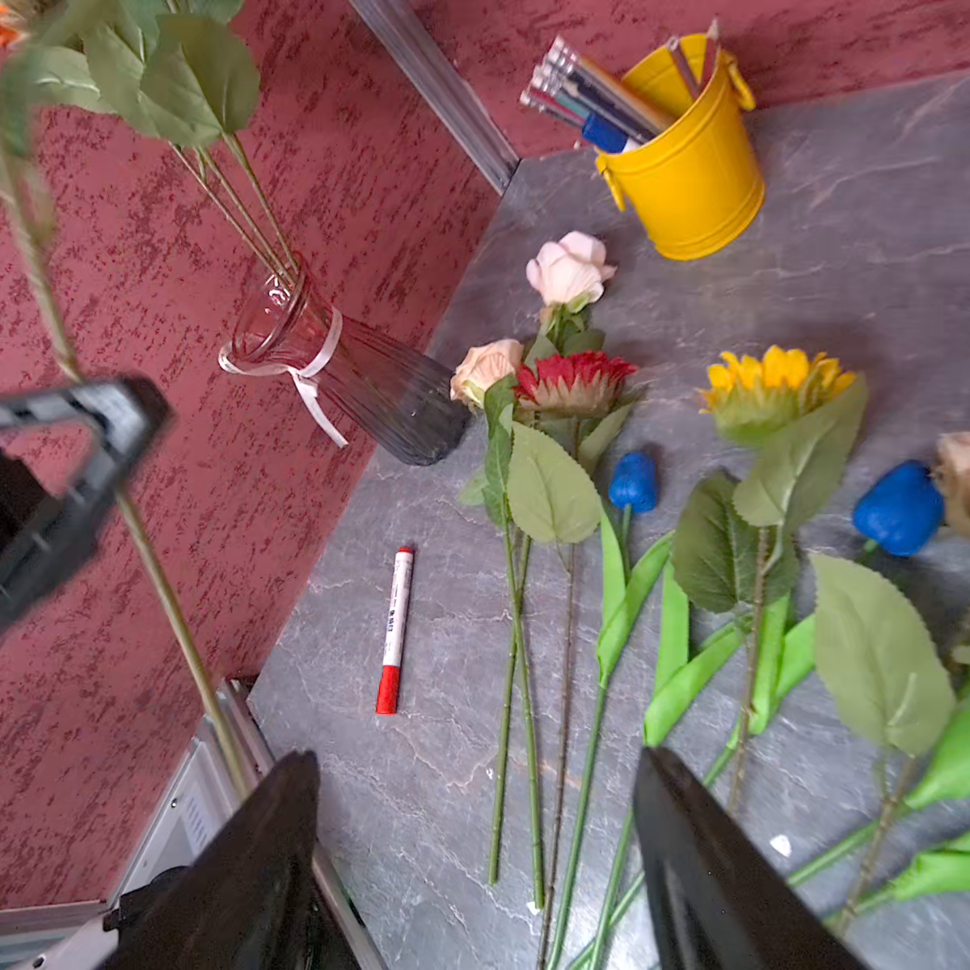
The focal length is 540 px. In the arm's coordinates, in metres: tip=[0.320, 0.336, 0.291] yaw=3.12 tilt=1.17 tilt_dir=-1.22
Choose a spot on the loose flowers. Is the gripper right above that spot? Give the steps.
Loose flowers: pixel (777, 386)
Going straight down, the gripper lands at: (823, 829)
Error right in the image ≈ 0.050 m (as if seen from straight overhead; perspective puts the point's pixel left of the landing spot)
Error up in the image ≈ 0.198 m
Image right, in the arm's axes = (cos(yaw), sin(yaw)) = (cos(3.12), sin(3.12)) = (-1.000, 0.022)
Image up, in the arm's axes = (-sin(yaw), cos(yaw)) = (-0.022, -1.000)
Move = error right × image right + error up × image up = 0.050 × (-1.000, 0.022) + 0.198 × (-0.022, -1.000) = (-0.054, -0.197) m
New position = tip + move = (0.320, 0.336) + (-0.054, -0.197) = (0.266, 0.139) m
Distance to move = √((-0.054)² + (-0.197)²) = 0.204 m
Lined up (within 0.02 m)? 0.204 ≥ 0.02, so no
